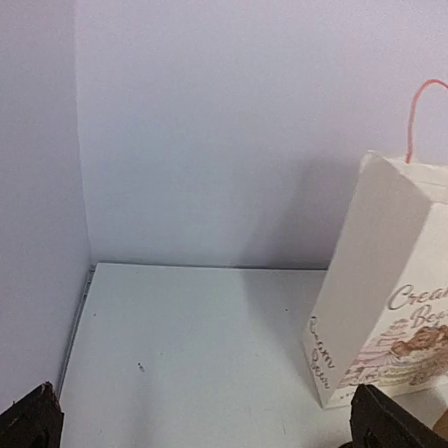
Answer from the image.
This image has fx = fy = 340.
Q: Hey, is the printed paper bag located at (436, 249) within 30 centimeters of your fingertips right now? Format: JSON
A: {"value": true}
